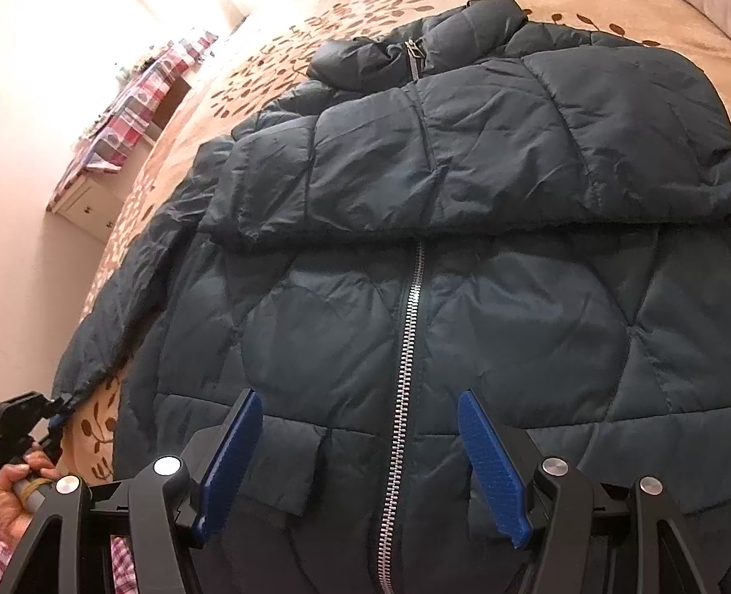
**I need the actual distance from the surface at <308, 170> to the surface at <84, 184>, not the on-screen one.**
147.1 cm.

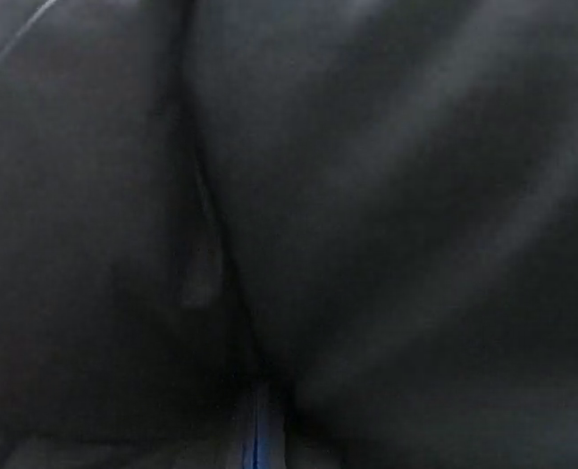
**I need the actual distance from the surface at <459, 251> to the surface at <329, 137>, not the on-screen one.**
2.7 cm.

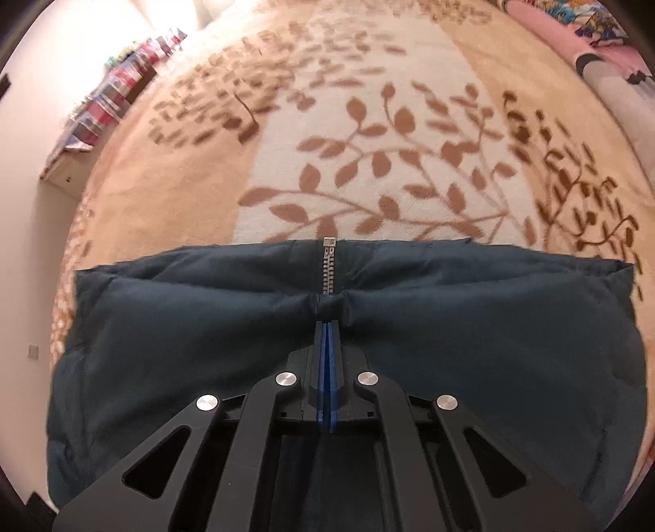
**I need the actual distance from the surface at <304, 86> to the surface at <162, 198>, not the on-screen one.**
20.3 cm.

